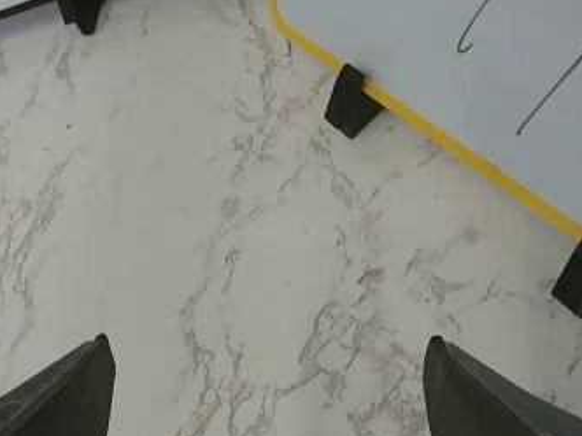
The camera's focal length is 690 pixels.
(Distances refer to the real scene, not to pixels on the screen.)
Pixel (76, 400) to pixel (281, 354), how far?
The real-world distance between pixel (76, 400) and pixel (281, 354) is approximately 21 centimeters.
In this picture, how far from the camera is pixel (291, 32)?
Relative to the camera, pixel (291, 32) sits at a depth of 38 centimeters.
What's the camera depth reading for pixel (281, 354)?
The photo places pixel (281, 354) at a depth of 33 centimeters.
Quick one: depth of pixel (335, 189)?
Seen from the camera, pixel (335, 189) lies at a depth of 36 centimeters.
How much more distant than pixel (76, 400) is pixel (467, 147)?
From the camera, pixel (467, 147) is more distant than pixel (76, 400) by 18 centimeters.
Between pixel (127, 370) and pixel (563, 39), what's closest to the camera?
The nearer to the camera, of pixel (127, 370) and pixel (563, 39), is pixel (563, 39).
